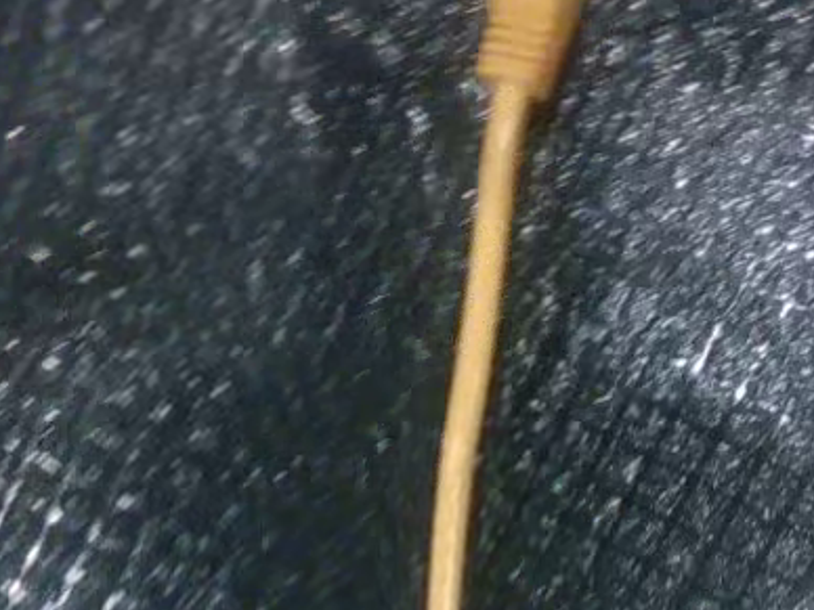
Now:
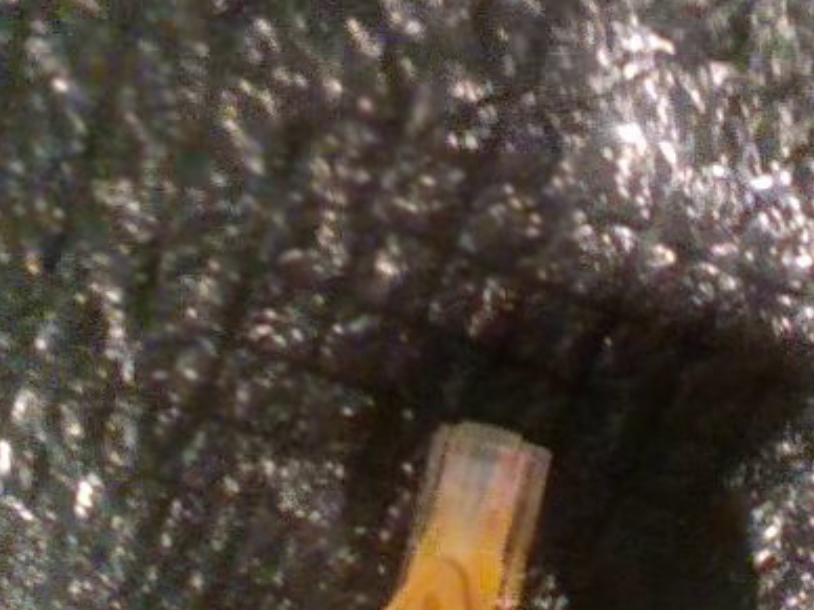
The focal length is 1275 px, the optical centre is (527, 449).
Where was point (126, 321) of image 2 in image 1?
out of view
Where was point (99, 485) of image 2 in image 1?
out of view
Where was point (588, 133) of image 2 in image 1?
out of view
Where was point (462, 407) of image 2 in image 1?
out of view
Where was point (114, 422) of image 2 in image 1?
out of view
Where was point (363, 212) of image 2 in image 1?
out of view
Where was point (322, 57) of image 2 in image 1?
out of view
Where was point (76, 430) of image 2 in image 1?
out of view
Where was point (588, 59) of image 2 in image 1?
out of view
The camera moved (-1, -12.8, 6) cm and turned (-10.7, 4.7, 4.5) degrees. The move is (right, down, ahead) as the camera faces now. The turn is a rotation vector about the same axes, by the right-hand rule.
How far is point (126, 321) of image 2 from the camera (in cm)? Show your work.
In image 1: out of view, so can't triangulate
Depth ≈ 13.0 cm
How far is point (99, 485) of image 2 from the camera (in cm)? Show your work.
In image 1: out of view, so can't triangulate
Depth ≈ 13.7 cm
